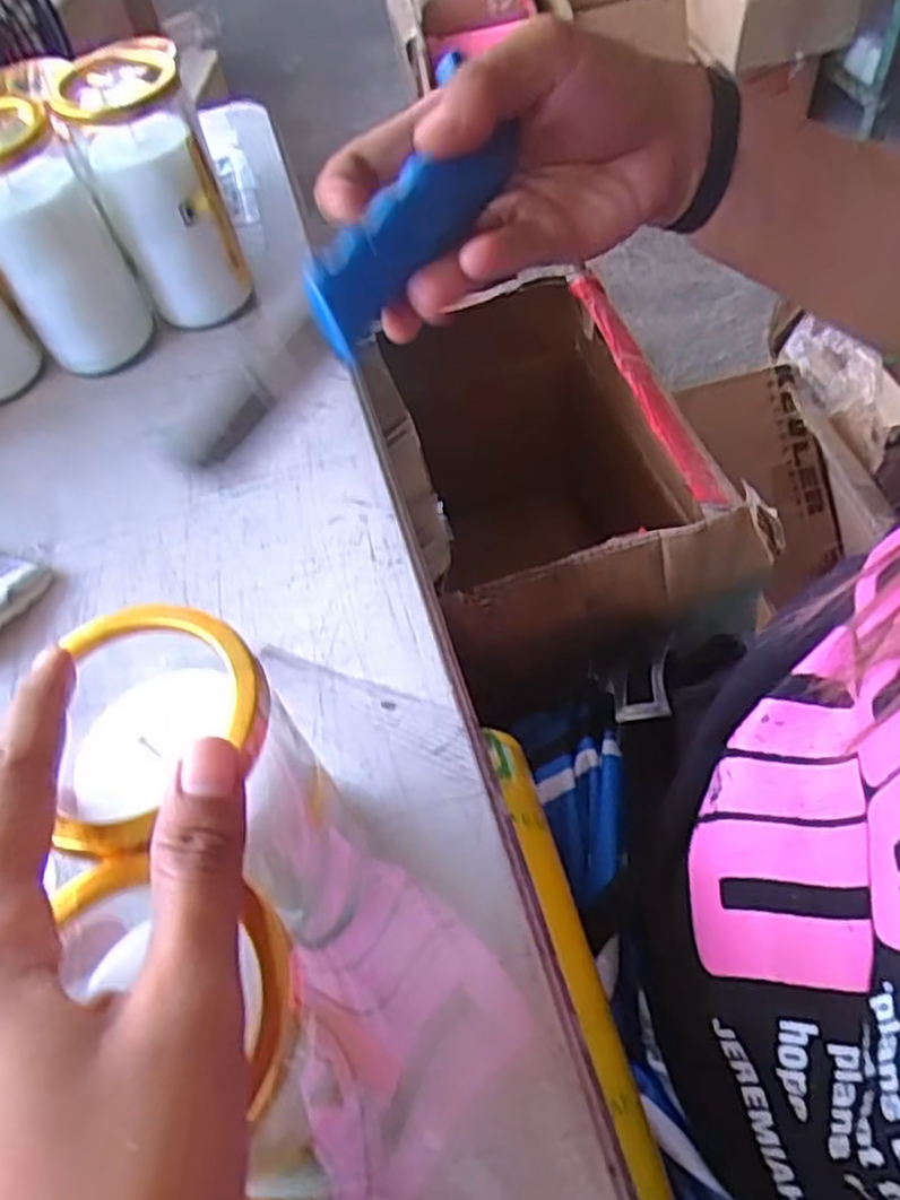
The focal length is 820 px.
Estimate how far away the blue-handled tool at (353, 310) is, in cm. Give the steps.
Edge pixels: (509, 124), (188, 468)
Real size parallel to the image plane ≈ 14.7 cm
Size in pixels = √((509 - 188)² + (468 - 124)²) = 471 px
Depth = focal length × real size / size in pixels = 820 × 14.7 / 471 = 25.6 cm
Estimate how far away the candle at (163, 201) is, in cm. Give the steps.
Edge pixels: (103, 47), (199, 330)
Real size parallel to the image plane ≈ 18.4 cm
Size in pixels = √((199 - 103)² + (330 - 47)²) = 299 px
Depth = focal length × real size / size in pixels = 820 × 18.4 / 299 = 50.5 cm
